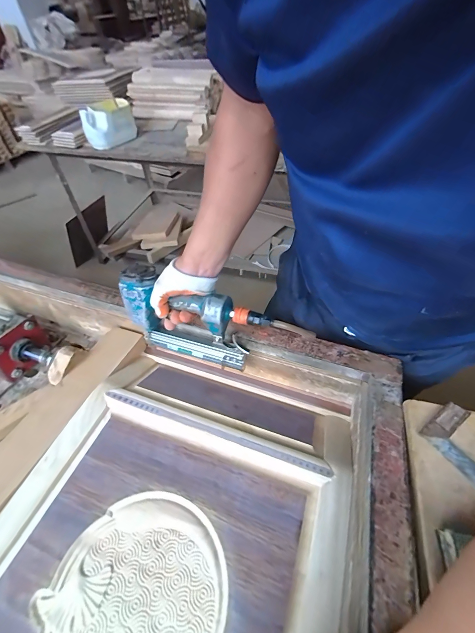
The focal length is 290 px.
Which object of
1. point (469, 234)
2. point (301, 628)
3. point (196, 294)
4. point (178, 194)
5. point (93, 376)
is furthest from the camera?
point (178, 194)

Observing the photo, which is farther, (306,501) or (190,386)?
(190,386)

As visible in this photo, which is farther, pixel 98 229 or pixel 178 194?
pixel 178 194

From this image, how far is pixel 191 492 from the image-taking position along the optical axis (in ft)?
1.262

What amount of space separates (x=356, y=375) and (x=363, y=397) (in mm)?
38

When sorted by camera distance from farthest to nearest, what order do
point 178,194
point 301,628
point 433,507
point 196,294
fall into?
point 178,194 → point 196,294 → point 433,507 → point 301,628

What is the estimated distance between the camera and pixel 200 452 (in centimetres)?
42.3

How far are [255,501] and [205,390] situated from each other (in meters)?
0.204

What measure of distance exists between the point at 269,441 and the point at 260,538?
0.115 metres

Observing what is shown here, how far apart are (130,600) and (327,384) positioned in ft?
1.260

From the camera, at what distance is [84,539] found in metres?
0.352

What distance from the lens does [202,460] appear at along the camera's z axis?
0.414 metres

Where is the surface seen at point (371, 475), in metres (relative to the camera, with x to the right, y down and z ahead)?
(0.167, 0.199, 0.365)

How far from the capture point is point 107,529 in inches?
14.17

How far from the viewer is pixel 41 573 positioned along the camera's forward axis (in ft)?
1.084

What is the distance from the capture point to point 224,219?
0.421 meters

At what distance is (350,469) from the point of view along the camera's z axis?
1.319ft

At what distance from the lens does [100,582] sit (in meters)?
0.327

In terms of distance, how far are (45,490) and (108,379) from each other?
0.177 m

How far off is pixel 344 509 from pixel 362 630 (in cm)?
10.9

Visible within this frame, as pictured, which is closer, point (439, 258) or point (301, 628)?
point (439, 258)

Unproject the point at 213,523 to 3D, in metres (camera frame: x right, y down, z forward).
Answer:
(-0.029, 0.257, 0.361)

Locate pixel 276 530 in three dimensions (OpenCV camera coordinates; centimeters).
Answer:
(4.7, 26.0, 35.4)
